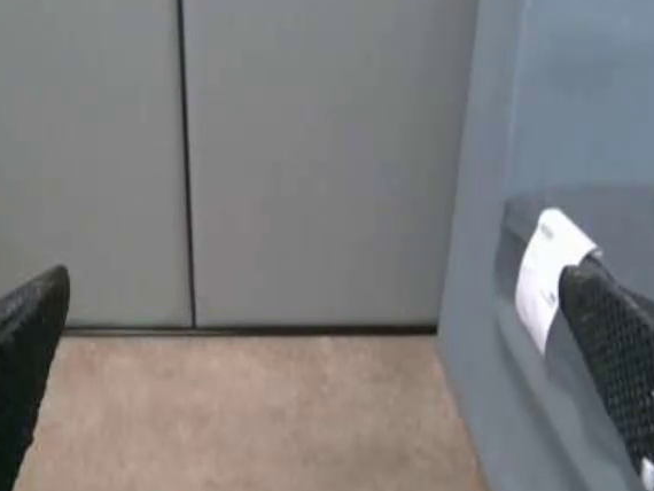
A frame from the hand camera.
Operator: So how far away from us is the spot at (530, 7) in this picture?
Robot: 63.8 centimetres
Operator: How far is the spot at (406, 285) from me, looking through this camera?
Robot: 96.9 centimetres
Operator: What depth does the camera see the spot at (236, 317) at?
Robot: 95.4 centimetres
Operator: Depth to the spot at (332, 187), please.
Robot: 88.7 centimetres
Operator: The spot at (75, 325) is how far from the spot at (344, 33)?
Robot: 57.2 centimetres
